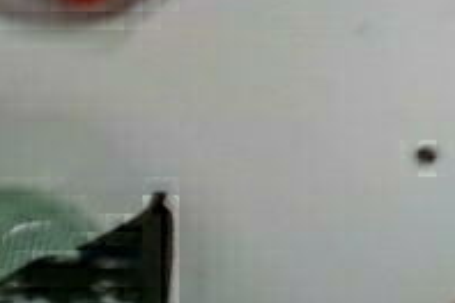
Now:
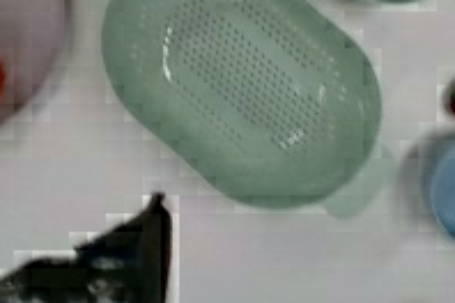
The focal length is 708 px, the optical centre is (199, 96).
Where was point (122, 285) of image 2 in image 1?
on the gripper
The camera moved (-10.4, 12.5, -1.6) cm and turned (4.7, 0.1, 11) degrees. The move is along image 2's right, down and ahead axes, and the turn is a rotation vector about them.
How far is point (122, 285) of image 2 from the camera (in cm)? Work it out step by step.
Same point in image 1: it moves with the camera, so can't triangulate
Depth ≈ 11.4 cm
